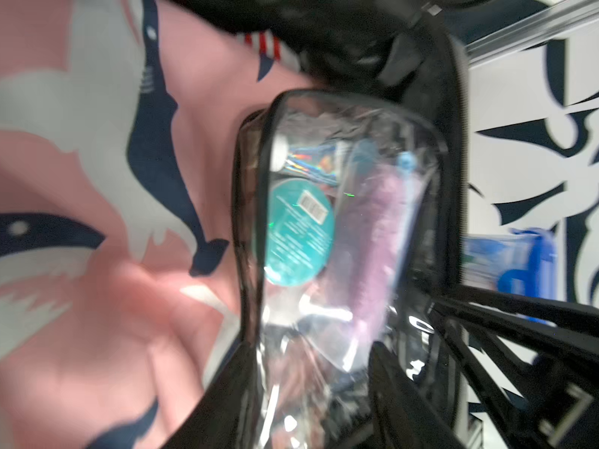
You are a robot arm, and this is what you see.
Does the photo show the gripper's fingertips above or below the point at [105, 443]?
Above
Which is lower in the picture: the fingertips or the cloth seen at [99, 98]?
The fingertips
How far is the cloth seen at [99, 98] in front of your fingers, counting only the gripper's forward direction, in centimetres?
Approximately 2.4 centimetres
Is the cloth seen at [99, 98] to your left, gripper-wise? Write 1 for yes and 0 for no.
1
